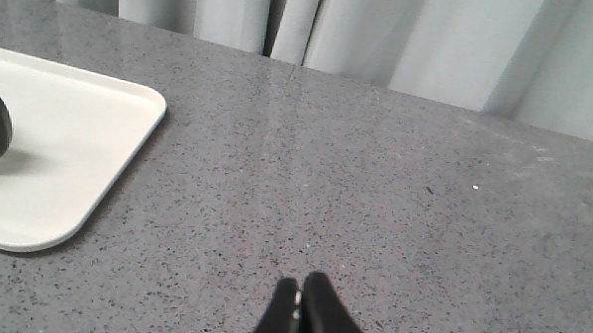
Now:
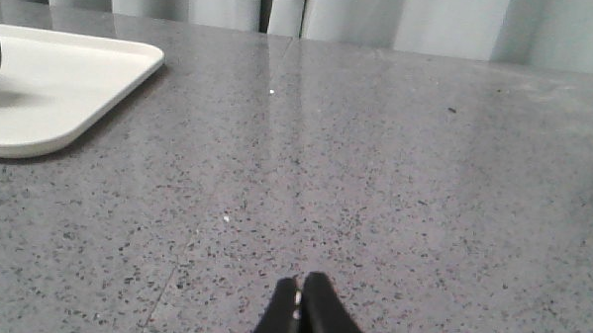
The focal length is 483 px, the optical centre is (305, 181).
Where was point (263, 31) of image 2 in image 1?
[267, 52]
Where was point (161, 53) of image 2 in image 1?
[164, 103]
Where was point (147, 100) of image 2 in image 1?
[146, 165]
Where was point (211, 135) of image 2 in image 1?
[202, 220]
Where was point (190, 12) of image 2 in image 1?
[196, 25]
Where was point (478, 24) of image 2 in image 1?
[475, 77]
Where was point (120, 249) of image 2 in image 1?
out of view
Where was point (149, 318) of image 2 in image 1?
out of view
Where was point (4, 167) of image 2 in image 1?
[14, 261]
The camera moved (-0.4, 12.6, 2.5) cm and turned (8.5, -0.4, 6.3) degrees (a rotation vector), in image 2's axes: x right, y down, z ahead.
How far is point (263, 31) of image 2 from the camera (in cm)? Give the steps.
In image 1: (267, 52)
Lens distortion: small
Without the rotation = (267, 52) rotated by (-8.5, 0.4, -6.3) degrees = (262, 131)
Parallax in y = 131 − 31 = 100 px
Pixels from centre = 131 − 181 = -50 px
Depth = (focal length × move down − pixels from centre × move ahead) ÷ parallax = (483 × 12.6 − (-50) × 2.5) ÷ 100 = (6085.8 − (-125)) ÷ 100 = 6210.8 ÷ 100 = 62.1 cm
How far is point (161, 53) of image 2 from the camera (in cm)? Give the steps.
In image 1: (164, 103)
Lens distortion: small
Without the rotation = (164, 103) rotated by (-8.5, 0.4, -6.3) degrees = (165, 191)
Parallax in y = 191 − 53 = 138 px
Pixels from centre = 191 − 181 = 10 px
Depth = (focal length × move down − pixels from centre × move ahead) ÷ parallax = (483 × 12.6 − 10 × 2.5) ÷ 138 = (6085.8 − 25) ÷ 138 = 6060.8 ÷ 138 = 43.9 cm
